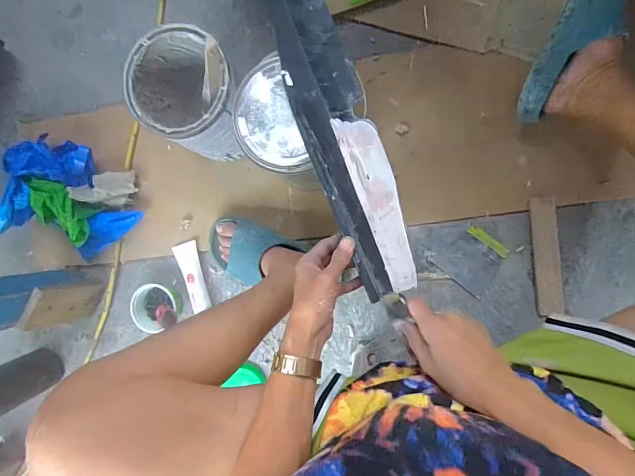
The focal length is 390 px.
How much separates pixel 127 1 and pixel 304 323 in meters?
0.784

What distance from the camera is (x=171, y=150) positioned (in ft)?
2.548

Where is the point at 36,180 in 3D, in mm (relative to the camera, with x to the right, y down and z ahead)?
(-536, -110, 742)

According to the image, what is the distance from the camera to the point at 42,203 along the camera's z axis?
0.718 m

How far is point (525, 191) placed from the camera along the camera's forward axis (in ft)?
2.195

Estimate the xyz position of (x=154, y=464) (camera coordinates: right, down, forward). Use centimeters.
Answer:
(-15.2, 21.2, 36.3)

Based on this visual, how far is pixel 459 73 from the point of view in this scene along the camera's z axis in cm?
69.4

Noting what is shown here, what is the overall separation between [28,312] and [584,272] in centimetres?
95.6

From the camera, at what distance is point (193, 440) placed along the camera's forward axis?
1.271ft

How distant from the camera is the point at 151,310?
792mm

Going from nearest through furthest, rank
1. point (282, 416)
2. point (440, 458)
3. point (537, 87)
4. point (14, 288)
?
point (440, 458) < point (282, 416) < point (537, 87) < point (14, 288)

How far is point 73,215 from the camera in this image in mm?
716

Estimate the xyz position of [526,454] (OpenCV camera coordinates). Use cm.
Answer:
(14.1, 14.6, 26.2)

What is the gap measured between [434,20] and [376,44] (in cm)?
10.9

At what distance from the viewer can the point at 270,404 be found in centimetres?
39.0

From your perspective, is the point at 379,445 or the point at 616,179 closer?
the point at 379,445

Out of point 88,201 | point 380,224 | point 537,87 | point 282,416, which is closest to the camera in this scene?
point 282,416

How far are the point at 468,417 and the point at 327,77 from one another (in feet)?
1.368

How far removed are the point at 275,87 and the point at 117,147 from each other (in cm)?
49.5

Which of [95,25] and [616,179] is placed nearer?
[616,179]

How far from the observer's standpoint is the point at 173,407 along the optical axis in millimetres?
386

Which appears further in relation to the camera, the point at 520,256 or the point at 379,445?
the point at 520,256

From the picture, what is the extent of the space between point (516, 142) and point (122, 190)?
734 mm
